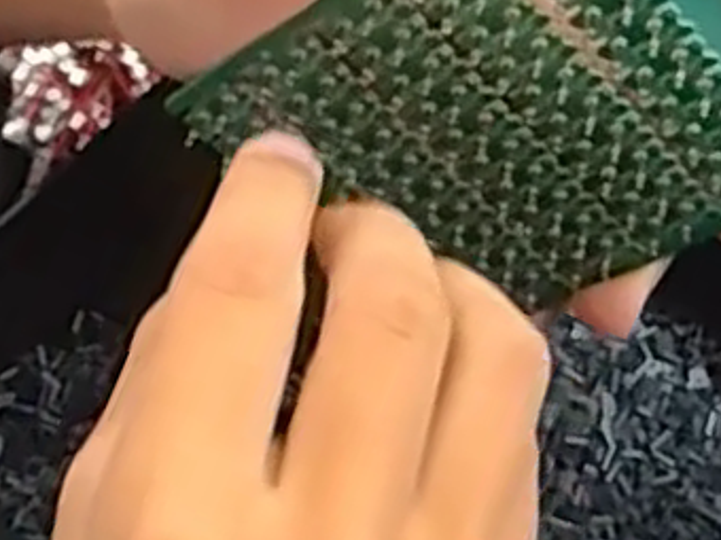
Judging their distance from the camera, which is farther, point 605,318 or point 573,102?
point 605,318

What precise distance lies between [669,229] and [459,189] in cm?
4.0

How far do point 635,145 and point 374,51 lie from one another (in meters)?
0.05

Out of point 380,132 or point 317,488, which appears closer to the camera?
point 317,488

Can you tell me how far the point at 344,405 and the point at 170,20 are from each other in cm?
8.5

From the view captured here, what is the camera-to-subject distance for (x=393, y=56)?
0.23 m

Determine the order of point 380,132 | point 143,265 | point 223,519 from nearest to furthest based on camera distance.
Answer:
point 223,519
point 380,132
point 143,265

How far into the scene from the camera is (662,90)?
8.87 inches

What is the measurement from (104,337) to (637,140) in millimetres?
168

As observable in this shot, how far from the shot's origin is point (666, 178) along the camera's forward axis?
24.0 cm

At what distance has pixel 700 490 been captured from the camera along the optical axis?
31.9 cm

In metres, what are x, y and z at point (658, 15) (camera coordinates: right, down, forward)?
(0.049, -0.042, 0.215)

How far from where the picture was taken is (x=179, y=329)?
0.19 metres

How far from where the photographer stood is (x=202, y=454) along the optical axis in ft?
0.60

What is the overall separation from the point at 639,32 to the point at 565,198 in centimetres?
4.0

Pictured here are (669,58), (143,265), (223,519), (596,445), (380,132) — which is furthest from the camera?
(143,265)

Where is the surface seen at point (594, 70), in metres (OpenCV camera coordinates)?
(0.040, -0.034, 0.225)

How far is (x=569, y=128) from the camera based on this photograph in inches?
9.28

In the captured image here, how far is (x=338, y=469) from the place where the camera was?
0.606 feet

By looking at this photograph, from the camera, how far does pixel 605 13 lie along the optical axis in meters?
0.22

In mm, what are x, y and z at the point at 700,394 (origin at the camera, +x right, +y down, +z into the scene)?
(85, 31, 328)

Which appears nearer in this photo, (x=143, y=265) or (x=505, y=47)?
(x=505, y=47)
